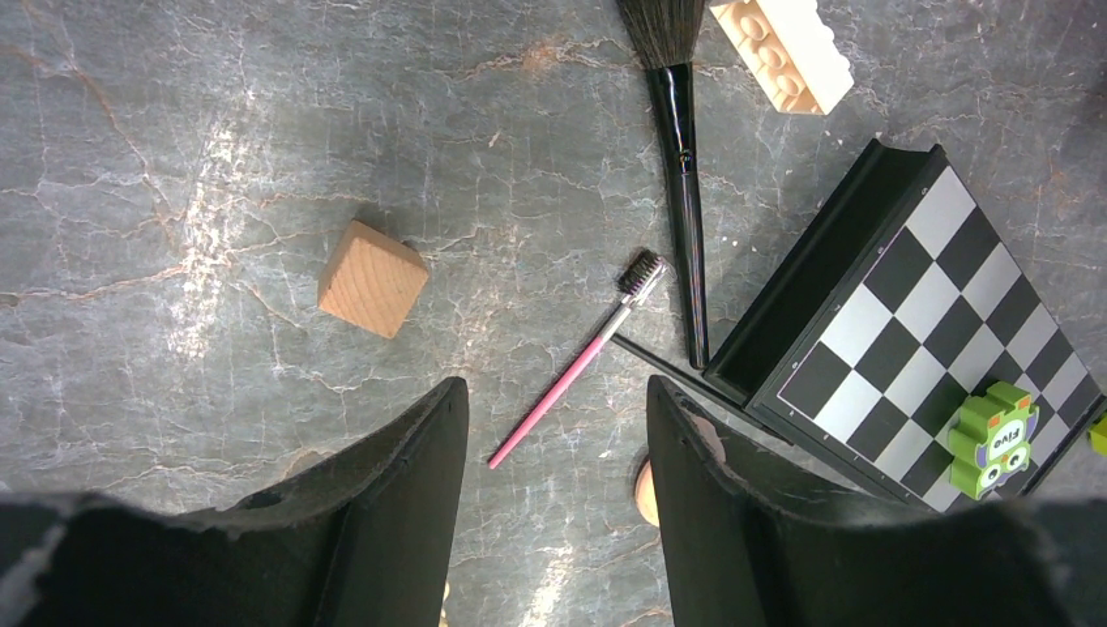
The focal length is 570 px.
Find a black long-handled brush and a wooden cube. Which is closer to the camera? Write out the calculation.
Black long-handled brush: pixel (662, 52), depth ≈ 22.9 cm
Wooden cube: pixel (375, 273), depth ≈ 20.1 cm
Compare the depths: 20.1 < 22.9
Closer to the camera: wooden cube
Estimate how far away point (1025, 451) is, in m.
0.37
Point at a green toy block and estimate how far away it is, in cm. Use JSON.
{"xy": [990, 436], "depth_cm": 34.3}
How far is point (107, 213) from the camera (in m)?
0.19
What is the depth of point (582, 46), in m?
0.23
